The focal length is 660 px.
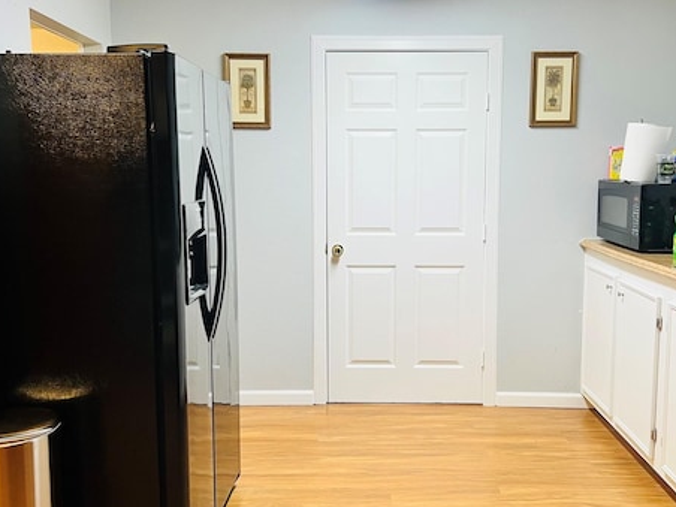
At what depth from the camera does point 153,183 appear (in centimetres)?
194

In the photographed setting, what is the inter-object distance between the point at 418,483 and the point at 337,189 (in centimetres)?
163

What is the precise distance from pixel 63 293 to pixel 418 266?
217cm

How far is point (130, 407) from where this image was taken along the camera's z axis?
2.02 meters

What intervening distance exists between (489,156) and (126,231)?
7.47 feet

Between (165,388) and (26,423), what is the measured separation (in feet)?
1.24

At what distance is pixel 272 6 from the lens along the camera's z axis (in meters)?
3.57

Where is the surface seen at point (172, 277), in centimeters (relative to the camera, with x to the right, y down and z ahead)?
(-49, 7, 199)

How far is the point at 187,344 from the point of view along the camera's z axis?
209 centimetres

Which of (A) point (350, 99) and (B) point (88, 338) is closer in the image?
(B) point (88, 338)

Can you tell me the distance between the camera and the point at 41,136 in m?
1.93

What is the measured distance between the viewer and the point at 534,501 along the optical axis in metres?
2.71

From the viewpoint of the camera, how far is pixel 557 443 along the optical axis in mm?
3277

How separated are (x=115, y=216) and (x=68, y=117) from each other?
0.31 m

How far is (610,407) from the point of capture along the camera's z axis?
10.7ft

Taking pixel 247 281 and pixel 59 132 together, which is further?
pixel 247 281

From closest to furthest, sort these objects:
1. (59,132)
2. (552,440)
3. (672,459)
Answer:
(59,132) < (672,459) < (552,440)

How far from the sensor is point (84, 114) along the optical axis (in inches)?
75.5

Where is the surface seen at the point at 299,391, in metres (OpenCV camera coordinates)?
(-0.22, 0.79, 3.84)

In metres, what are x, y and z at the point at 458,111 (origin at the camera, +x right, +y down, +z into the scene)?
(0.67, -0.79, 3.62)

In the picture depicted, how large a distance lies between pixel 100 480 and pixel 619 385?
235 centimetres

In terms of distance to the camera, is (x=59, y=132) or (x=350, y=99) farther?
(x=350, y=99)

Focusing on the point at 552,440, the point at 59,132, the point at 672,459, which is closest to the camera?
the point at 59,132
